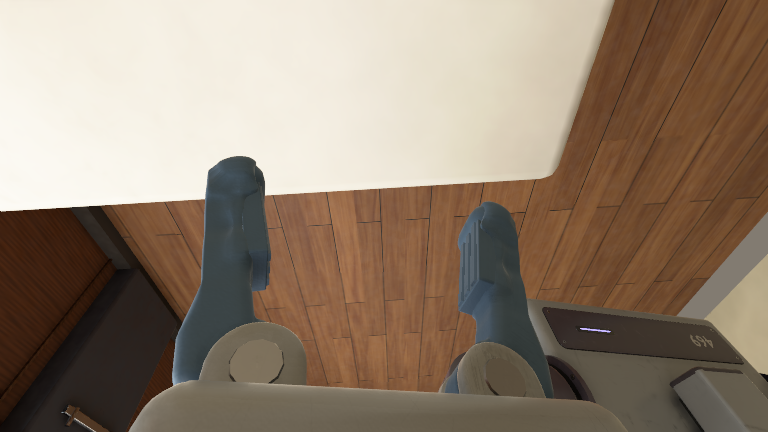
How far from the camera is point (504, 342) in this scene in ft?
0.264

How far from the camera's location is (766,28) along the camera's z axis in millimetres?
1190

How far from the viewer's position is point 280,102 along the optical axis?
0.316m

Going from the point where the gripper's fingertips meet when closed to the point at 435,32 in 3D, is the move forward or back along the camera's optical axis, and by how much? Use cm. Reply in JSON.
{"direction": "forward", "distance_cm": 16.4}

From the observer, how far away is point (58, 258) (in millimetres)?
1344

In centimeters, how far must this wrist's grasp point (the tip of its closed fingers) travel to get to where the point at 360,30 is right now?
22.1

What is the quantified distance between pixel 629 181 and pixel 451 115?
1.658m

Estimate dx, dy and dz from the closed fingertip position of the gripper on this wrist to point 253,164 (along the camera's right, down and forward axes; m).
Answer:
(-0.035, -0.011, -0.020)

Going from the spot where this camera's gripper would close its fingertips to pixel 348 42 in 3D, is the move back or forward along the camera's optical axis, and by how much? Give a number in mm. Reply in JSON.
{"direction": "forward", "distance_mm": 165}

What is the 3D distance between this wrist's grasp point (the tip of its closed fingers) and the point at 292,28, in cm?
22.9

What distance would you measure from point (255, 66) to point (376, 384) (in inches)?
111.78

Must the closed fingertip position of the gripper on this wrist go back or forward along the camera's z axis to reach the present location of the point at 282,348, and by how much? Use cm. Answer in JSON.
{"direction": "back", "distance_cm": 5.9}

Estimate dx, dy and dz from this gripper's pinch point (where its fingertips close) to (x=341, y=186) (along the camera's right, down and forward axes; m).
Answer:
(-0.043, -0.029, 0.258)

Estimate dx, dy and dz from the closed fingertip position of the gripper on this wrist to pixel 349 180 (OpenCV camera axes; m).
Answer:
(-0.034, -0.035, 0.252)

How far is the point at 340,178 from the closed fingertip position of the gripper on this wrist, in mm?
256

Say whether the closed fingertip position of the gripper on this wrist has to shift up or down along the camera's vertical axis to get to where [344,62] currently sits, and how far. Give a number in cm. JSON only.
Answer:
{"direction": "up", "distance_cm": 13.2}

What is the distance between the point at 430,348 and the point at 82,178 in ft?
7.800

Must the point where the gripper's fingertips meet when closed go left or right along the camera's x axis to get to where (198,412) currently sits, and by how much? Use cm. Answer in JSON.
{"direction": "left", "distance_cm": 1.7}

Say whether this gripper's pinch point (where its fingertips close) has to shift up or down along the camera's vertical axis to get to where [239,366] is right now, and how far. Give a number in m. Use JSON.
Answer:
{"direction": "down", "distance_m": 0.031}

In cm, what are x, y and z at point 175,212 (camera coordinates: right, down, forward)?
(-95.3, -1.6, 152.8)
